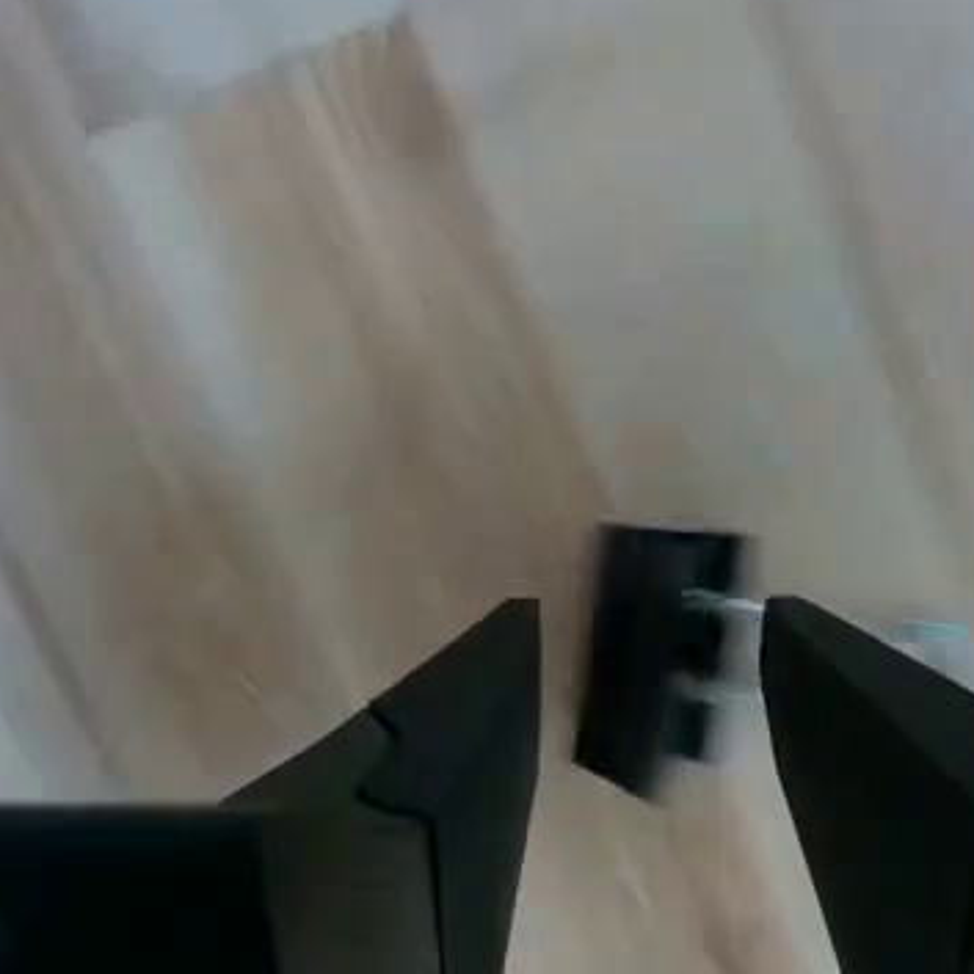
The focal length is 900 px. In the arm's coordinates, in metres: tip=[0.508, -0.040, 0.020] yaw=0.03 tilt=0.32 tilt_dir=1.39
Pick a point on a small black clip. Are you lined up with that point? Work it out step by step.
Small black clip: at (660, 688)
Where the gripper would land: (648, 626)
Error right in the image: about 0.002 m
Error up in the image: about -0.009 m
Image right, in the arm's axes = (cos(yaw), sin(yaw)) = (cos(0.03), sin(0.03)) = (1.000, 0.030)
Image up, in the arm's axes = (-sin(yaw), cos(yaw)) = (-0.030, 1.000)
Move = error right * image right + error up * image up = 0.002 * (1.000, 0.030) + (-0.009) * (-0.030, 1.000) = (0.002, -0.009) m
Goal = tip + move = (0.508, -0.040) + (0.002, -0.009) = (0.510, -0.049) m
Distance to move = sqrt(0.002^2 + (-0.009)^2) = 0.009 m
Lined up (within 0.02 m)? 0.009 < 0.02, so yes
